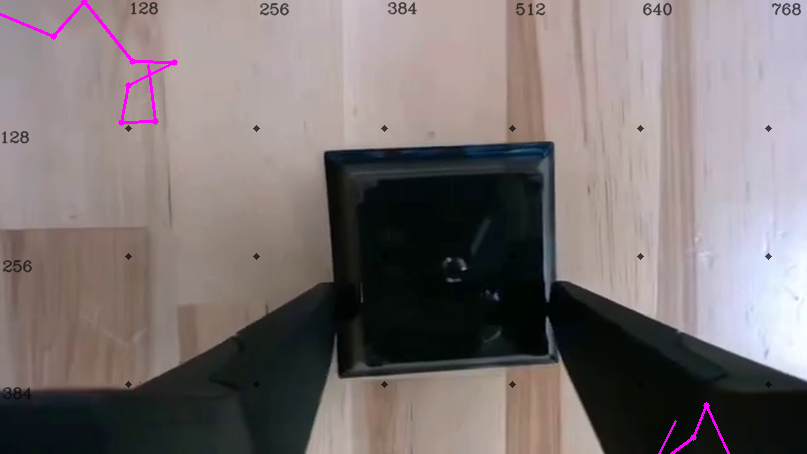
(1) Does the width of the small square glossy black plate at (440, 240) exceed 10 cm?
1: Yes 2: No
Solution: 2
